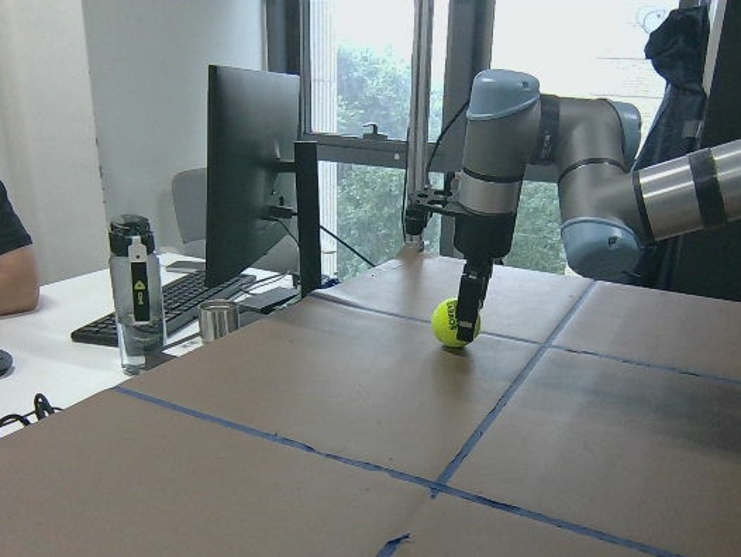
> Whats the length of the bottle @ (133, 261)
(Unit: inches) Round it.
I make the bottle @ (133, 261) about 9in.
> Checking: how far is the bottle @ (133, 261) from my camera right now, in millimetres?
It's roughly 937mm from the lens.
